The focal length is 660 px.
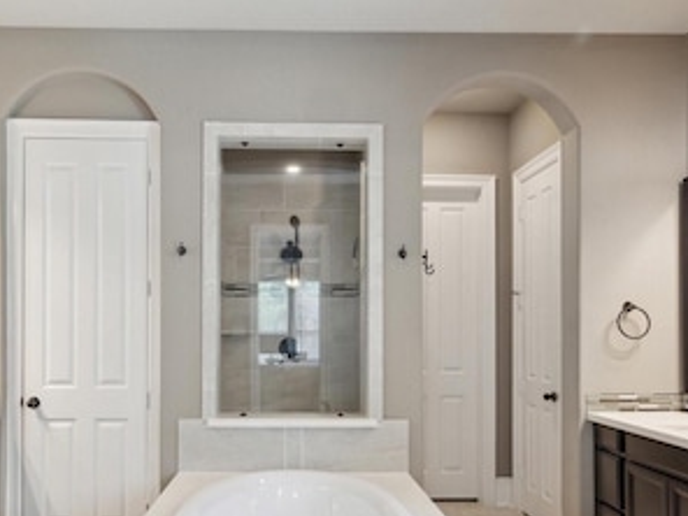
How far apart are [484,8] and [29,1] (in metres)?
2.16

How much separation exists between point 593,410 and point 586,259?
2.61 feet

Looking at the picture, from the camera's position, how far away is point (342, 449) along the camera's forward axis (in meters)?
3.31

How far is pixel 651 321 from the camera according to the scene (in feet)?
11.9

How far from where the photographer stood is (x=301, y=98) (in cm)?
354

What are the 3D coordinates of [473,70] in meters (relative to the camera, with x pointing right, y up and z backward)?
(0.66, 0.96, -3.66)

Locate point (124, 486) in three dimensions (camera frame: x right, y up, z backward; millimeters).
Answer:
(-1167, -1213, -3325)

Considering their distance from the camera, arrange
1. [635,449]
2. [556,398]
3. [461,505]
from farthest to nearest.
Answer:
[461,505]
[556,398]
[635,449]

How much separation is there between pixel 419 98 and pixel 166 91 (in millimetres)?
1316

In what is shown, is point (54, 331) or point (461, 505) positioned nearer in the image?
point (54, 331)

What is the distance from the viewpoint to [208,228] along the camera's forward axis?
3.42 metres

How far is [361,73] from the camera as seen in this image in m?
3.58

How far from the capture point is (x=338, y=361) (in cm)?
354

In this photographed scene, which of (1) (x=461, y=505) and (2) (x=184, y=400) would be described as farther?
(1) (x=461, y=505)

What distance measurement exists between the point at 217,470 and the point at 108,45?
7.39 feet

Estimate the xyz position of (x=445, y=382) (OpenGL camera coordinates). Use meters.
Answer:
(0.71, -0.91, -4.79)

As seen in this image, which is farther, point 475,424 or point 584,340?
point 475,424

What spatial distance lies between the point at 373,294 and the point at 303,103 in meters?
1.05

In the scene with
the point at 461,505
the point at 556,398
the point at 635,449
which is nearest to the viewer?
the point at 635,449

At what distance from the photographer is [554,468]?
3867 mm

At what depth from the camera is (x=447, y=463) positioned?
4727mm

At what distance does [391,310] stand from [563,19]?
167 centimetres

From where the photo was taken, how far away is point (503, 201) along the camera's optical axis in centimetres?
493
